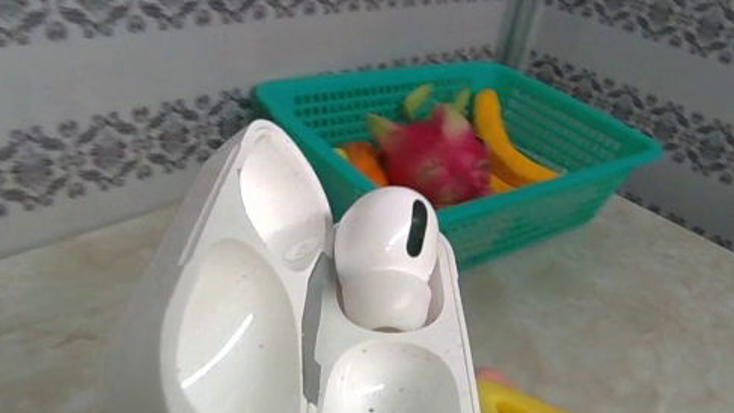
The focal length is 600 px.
(1) Tell me how wide the earbud seen at (386, 237) is. No need to be exact. Write numbers in words.
Solution: Fourteen millimetres.
(2) Which of the white charging case seen at (253, 404) and the dragon fruit seen at (434, 156) is the camera farther from?
Solution: The dragon fruit.
(3) Which has the lower depth value, the lid seen at (210, 400) or the basket seen at (567, 136)?
Solution: The lid.
(4) What's the camera depth reading for the earbud seen at (386, 237)? No need to be exact. Write numbers in words.
Solution: Eighty-two millimetres.
